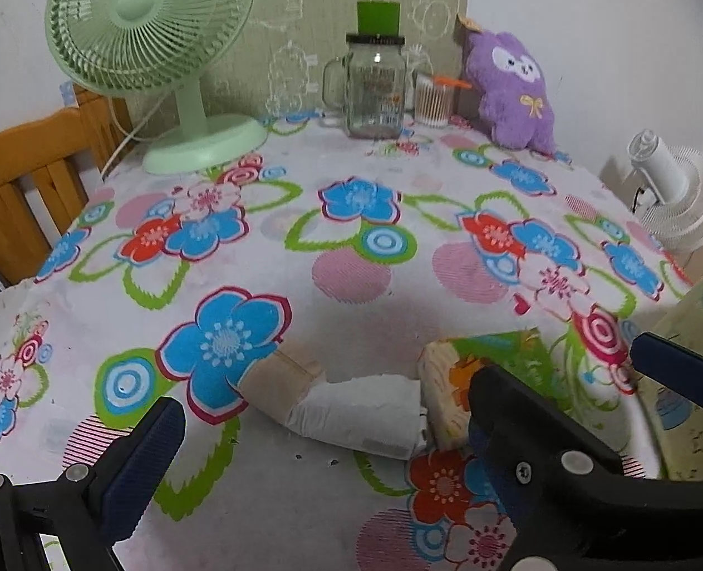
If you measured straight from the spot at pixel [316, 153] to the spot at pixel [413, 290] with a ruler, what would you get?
0.236 metres
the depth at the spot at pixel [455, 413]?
0.141 metres
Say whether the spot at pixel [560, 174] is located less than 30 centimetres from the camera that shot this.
no
